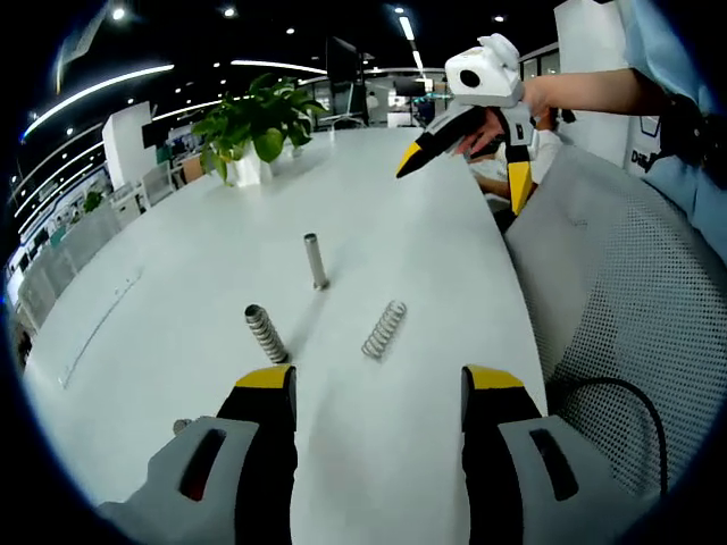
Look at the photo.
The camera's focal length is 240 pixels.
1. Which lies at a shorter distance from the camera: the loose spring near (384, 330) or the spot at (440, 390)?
spot at (440, 390)
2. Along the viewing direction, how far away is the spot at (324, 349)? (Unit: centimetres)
18.0
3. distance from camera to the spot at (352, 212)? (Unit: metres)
0.373
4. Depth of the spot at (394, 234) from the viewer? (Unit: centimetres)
31.1
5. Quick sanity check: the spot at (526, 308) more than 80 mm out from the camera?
yes
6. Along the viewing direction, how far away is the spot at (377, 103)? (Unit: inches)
184.9
